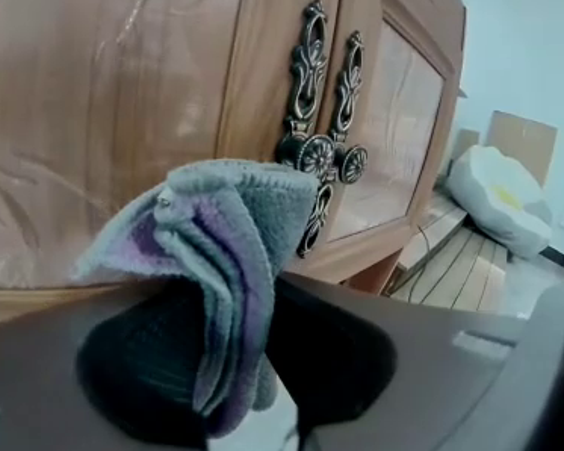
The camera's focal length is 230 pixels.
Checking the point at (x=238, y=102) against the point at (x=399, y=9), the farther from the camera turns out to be the point at (x=399, y=9).
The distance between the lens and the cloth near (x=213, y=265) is 82 millimetres.
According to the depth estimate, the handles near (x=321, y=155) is 97 millimetres from the camera.
